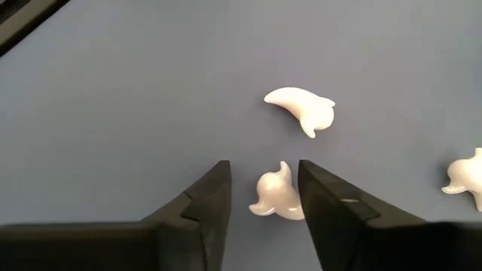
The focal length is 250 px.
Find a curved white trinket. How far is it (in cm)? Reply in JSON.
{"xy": [310, 106], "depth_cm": 10.3}
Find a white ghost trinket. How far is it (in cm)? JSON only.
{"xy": [464, 172], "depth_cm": 11.4}
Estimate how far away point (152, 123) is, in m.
0.101
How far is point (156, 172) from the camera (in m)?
0.099
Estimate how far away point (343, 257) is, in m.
0.070
